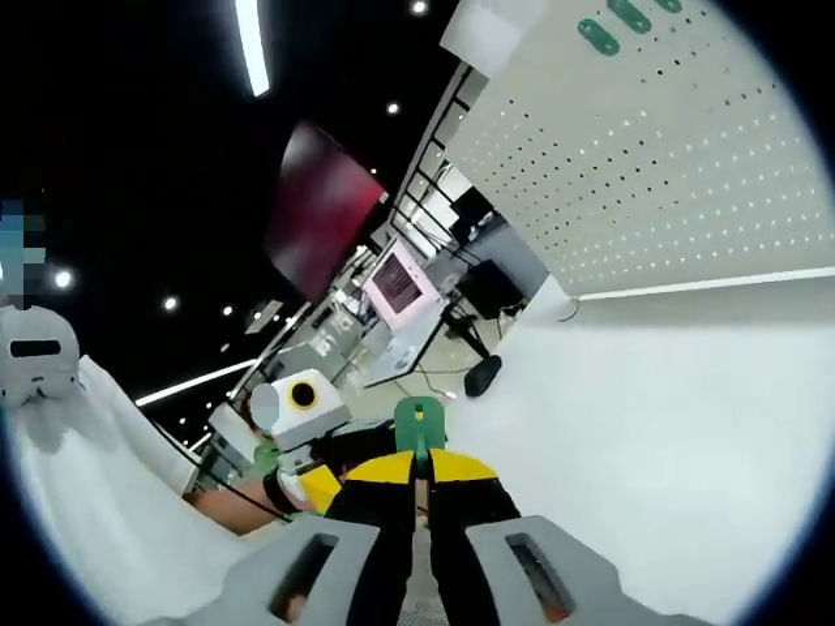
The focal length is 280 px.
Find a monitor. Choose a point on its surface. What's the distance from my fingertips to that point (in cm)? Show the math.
Where the fingertips would meet: at (444, 434), depth ≈ 12.8 cm
Monitor: at (401, 292), depth ≈ 88.5 cm
Forward = object depth − fingertip depth = 88.5 − 12.8 = 75.7 cm
Right of the fingertips ≈ -7.8 cm
Down from the fingertips ≈ -15.1 cm
Straight-line distance = √(forward² + right² + down²) = √(75.7² + (-7.8)² + (-15.1)²) = 77.6 cm
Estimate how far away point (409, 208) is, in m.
6.002
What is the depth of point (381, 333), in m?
4.171
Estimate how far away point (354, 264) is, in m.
5.653
